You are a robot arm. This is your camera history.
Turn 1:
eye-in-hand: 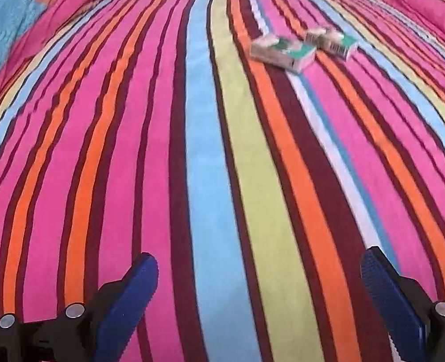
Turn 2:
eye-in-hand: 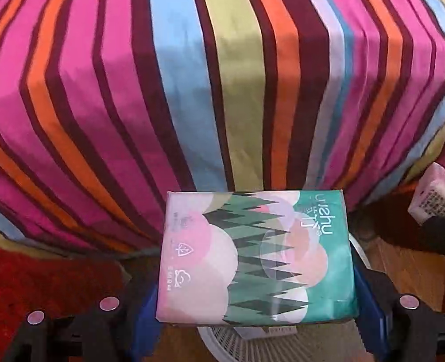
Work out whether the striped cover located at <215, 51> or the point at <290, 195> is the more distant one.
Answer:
The striped cover located at <215, 51>.
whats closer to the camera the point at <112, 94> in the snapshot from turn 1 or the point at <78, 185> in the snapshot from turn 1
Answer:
The point at <78, 185> in the snapshot from turn 1.
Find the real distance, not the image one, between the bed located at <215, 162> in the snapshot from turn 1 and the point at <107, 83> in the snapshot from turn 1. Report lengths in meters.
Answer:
0.193 metres.
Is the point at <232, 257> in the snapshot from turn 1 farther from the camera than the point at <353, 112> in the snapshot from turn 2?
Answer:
Nope.
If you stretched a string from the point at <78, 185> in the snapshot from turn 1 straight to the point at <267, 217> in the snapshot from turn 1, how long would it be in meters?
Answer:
0.160 metres.
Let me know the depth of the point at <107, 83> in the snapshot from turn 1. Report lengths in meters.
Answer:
0.301 metres.
